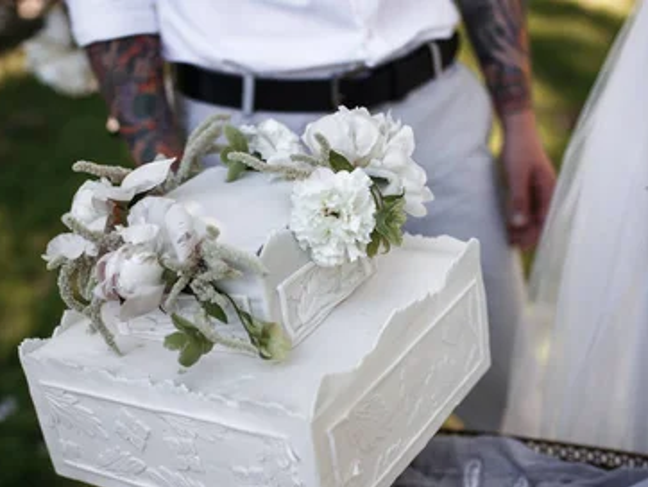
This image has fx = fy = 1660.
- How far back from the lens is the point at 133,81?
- The camera depth at the point at 133,81 is 1.71 m.
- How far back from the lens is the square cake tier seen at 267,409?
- The camera depth at the square cake tier seen at 267,409 is 1.22 m.
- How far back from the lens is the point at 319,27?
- The camera depth at the point at 319,27 is 1.65 m.
